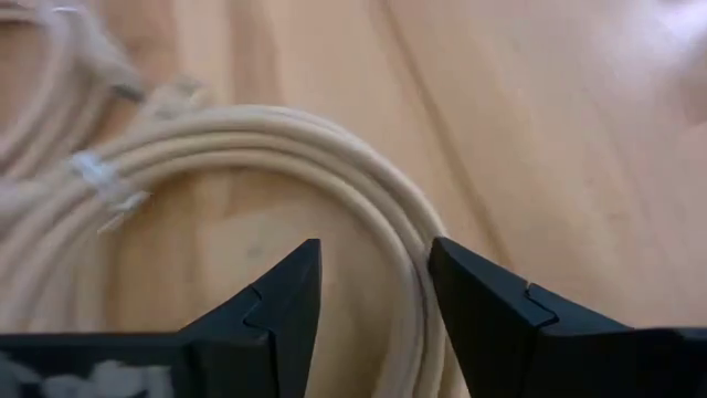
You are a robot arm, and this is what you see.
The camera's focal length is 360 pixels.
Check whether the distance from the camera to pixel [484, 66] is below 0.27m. Yes.
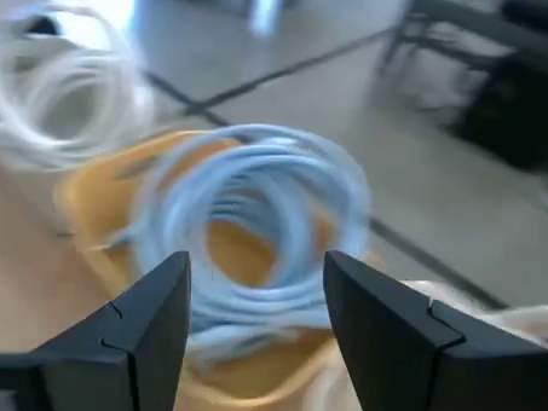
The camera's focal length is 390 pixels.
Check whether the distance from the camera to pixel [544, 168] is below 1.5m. No.
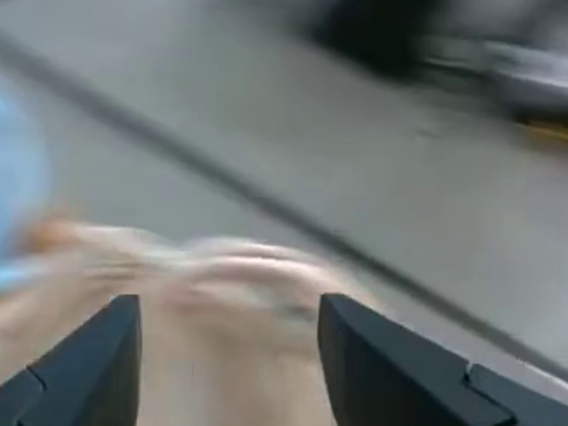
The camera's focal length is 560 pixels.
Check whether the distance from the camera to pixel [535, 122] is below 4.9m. Yes.
